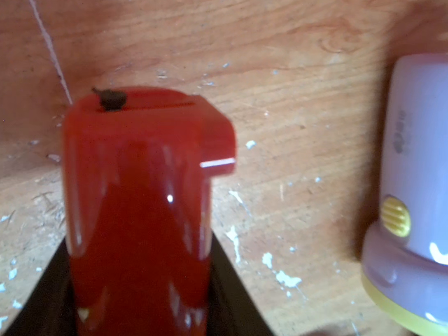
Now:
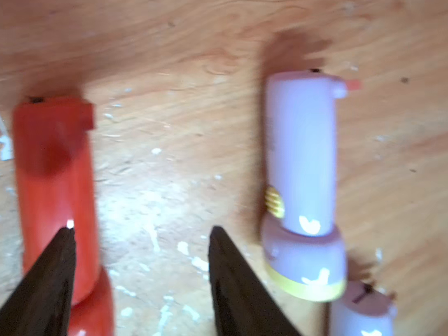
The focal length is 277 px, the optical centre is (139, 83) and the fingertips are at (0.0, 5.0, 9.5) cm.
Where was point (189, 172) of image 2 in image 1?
[285, 171]
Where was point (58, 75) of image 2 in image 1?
[143, 40]
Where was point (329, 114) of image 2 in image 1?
out of view
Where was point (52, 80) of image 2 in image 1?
[135, 47]
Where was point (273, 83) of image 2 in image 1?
[411, 67]
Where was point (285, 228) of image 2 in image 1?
[407, 250]
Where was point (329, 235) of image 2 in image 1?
out of view
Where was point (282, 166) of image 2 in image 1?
[414, 173]
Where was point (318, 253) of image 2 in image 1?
out of view
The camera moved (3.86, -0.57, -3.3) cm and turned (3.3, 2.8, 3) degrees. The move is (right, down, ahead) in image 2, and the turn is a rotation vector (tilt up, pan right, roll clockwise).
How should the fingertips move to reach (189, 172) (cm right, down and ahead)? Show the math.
Same point in image 1: (285, 171)
Lens distortion: small
With the camera's turn undone = (285, 171) rotated by (-3.3, -2.8, -3) degrees = (275, 179)
Disparity in x = 275 − 189 = 86 px
Pixels from centre = 275 − 139 = 136 px
Depth = (focal length × move right − pixels from centre × move ahead) ÷ disparity = (277 × 3.86 − 136 × (-3.3)) ÷ 86 = (1069.22 − (-448.8)) ÷ 86 = 1518.02 ÷ 86 = 17.7 cm
Right of the camera ≈ 3.2 cm
Down from the camera ≈ 5.3 cm
Offset = (right, down, depth) − fingertips = (3.2, 5.3, 17.7) − (0.0, 5.0, 9.5) = (3.2, 0.3, 8.2) cm
Between the fingers? no
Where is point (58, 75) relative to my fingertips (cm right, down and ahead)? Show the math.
Same point in image 1: (143, 40)
Lens distortion: small
With the camera's turn undone = (143, 40) rotated by (-3.3, -2.8, -3) degrees = (128, 56)
Disparity in x = 128 − 58 = 70 px
Pixels from centre = 128 − 139 = -11 px
Depth = (focal length × move right − pixels from centre × move ahead) ÷ disparity = (277 × 3.86 − (-11) × (-3.3)) ÷ 70 = (1069.22 − 36.3) ÷ 70 = 1032.92 ÷ 70 = 14.8 cm
Right of the camera = (x − centre x) × depth ÷ focal length = (58 − 139) × 14.8 ÷ 277 = -4.3 cm
Down from the camera = (y − centre y) × depth ÷ focal length = (75 − 83) × 14.8 ÷ 277 = -0.4 cm
Offset = (right, down, depth) − fingertips = (-4.3, -0.4, 14.8) − (0.0, 5.0, 9.5) = (-4.3, -5.4, 5.3) cm
Between the fingers? no
